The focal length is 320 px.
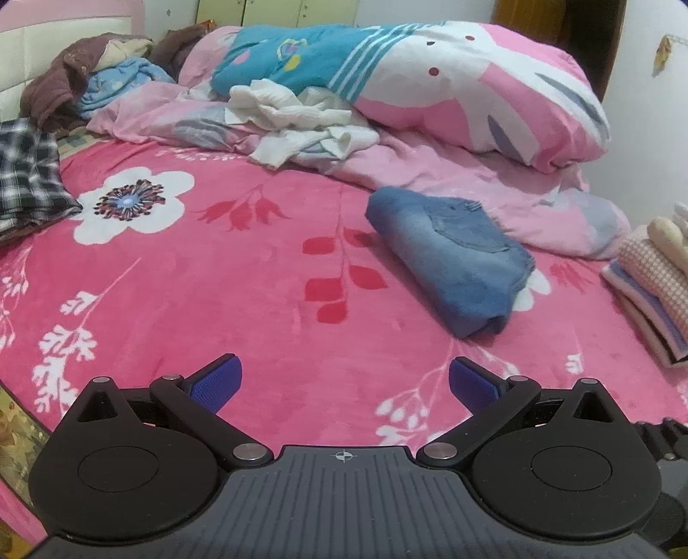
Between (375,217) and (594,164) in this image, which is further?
(594,164)

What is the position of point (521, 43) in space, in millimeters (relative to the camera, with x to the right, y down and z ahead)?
(428, -583, 531)

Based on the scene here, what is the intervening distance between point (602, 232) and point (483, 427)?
0.824m

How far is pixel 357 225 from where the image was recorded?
0.487m

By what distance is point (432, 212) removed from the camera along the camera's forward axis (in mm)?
414

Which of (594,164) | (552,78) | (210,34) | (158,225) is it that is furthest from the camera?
(594,164)

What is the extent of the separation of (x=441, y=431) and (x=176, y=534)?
0.256m

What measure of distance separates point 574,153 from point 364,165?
1.715 ft

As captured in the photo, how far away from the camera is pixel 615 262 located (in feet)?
1.740

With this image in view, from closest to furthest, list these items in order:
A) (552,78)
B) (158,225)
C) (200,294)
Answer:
(200,294) < (158,225) < (552,78)

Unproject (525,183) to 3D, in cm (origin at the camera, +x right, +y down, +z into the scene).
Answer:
(42.6, -23.5, 65.2)

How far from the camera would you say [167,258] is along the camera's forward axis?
34.3 centimetres

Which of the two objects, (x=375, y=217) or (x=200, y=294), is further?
(x=375, y=217)

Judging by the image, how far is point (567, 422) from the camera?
63 mm

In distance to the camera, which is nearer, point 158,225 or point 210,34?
point 158,225

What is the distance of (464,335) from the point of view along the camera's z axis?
13.34 inches

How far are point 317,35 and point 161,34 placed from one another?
48.03 inches

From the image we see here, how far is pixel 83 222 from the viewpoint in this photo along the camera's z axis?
0.356 metres

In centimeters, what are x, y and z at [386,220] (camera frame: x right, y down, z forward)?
(5.3, -8.1, 41.3)

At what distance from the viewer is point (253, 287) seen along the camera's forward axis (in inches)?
13.44

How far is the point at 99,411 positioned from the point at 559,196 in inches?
34.34

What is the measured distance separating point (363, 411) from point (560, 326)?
0.336 m

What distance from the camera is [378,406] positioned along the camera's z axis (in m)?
0.261
